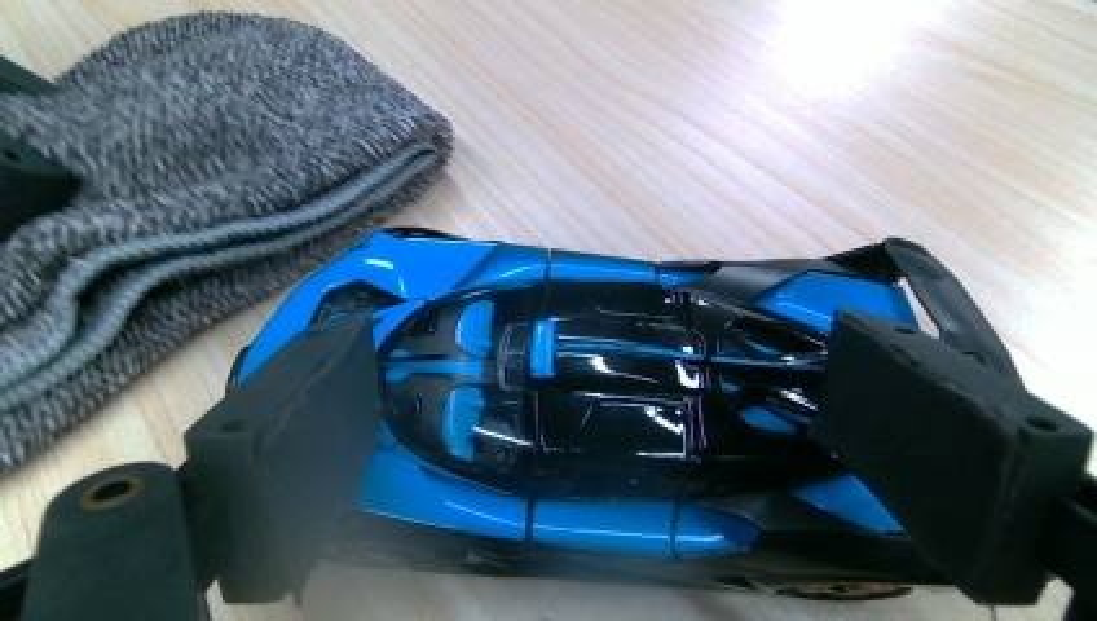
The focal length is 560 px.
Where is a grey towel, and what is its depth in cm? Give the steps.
Location: (241, 141)
Opposite edges: (73, 67), (233, 309)
Size in pixels = √((233 - 73)² + (309 - 67)²) = 290 px
Actual size ≈ 7.4 cm
Distance = focal length × actual size / size in pixels = 560 × 7.4 / 290 = 14.3 cm
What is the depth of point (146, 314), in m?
0.13
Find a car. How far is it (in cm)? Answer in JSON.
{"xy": [598, 381], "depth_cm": 9.7}
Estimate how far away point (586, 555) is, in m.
0.09
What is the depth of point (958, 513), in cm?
6.3
